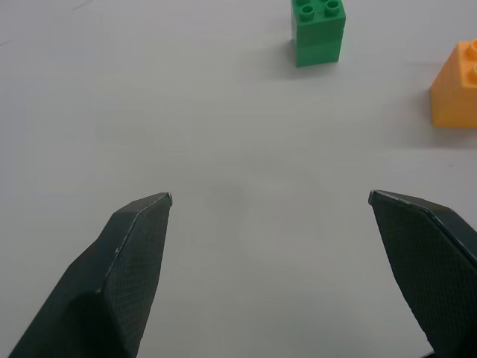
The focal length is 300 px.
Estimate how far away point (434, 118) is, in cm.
16.7
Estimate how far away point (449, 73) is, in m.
0.157
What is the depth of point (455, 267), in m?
0.062
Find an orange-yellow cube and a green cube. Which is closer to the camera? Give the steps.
Orange-yellow cube: at (455, 88), depth ≈ 15.1 cm
Green cube: at (319, 30), depth ≈ 17.5 cm
Compare the depths: 15.1 < 17.5
Closer: orange-yellow cube
